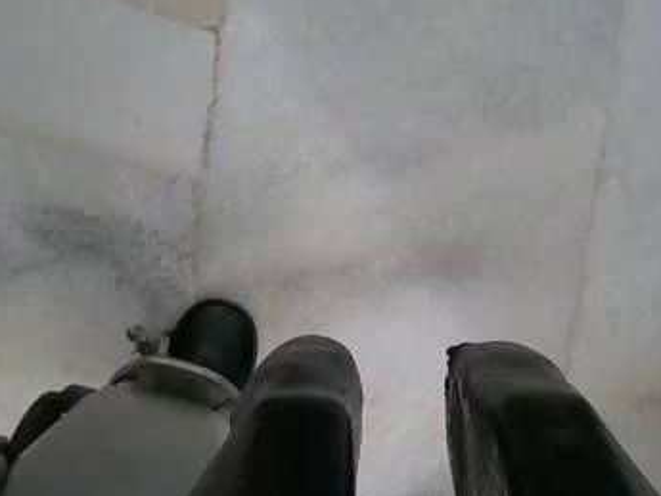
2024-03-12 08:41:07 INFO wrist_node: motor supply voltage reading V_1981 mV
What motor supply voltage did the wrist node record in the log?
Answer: The wrist node recorded a motor supply voltage of V_1981 mV.
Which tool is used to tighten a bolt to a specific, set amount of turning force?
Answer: A torque wrench
What's the depth to the pale marble floor at (514, 113), in mm? Just the number.
Answer: 631
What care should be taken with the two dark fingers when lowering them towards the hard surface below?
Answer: Lower them slowly and stop before they press hard, so the tips aren't damaged.
What distance is the point at (221, 345) from the camera at, in mm? Just the number.
Answer: 592
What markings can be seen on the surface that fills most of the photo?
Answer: Dark smudges and thin seam lines
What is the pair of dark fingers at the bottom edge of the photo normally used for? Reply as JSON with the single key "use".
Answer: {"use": "gripping and holding objects"}
